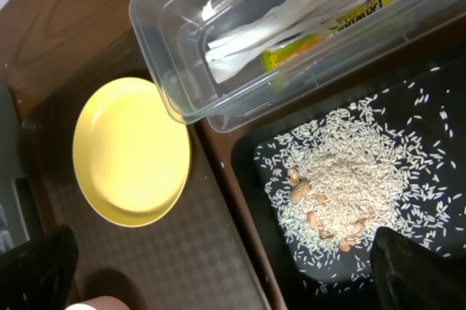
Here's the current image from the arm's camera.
Prompt: Compute the distance along the gripper's forward axis from the finger tips to the yellow plate at pixel <132, 143>.
Response: 27.7 cm.

Prompt: What side-to-side motion aligns the claw with the yellow plate at pixel <132, 143>?
Response: 11.5 cm left.

